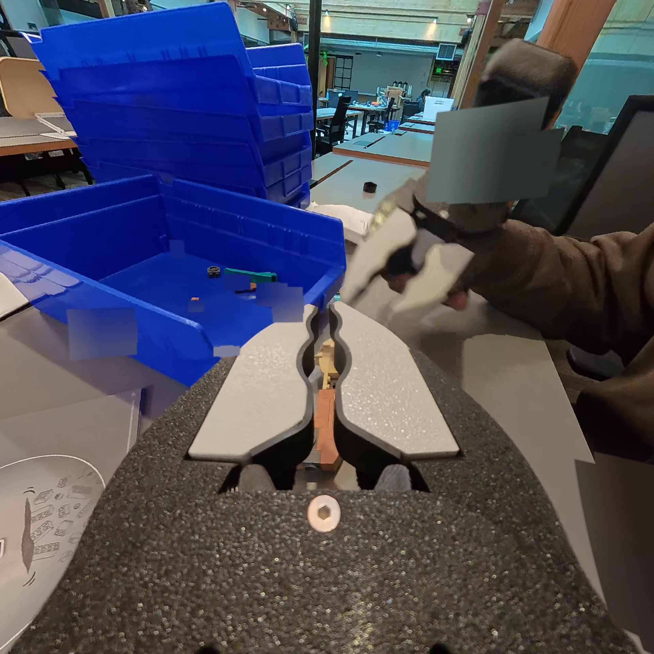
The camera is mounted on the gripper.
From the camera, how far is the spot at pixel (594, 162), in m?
Close to 0.650 m.
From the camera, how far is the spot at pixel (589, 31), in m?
Close to 1.057 m.
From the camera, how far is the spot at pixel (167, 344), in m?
Close to 0.192 m.
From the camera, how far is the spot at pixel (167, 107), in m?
Close to 0.333 m.
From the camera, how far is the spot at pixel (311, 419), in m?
Close to 0.075 m.
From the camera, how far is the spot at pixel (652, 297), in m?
Close to 0.311 m.
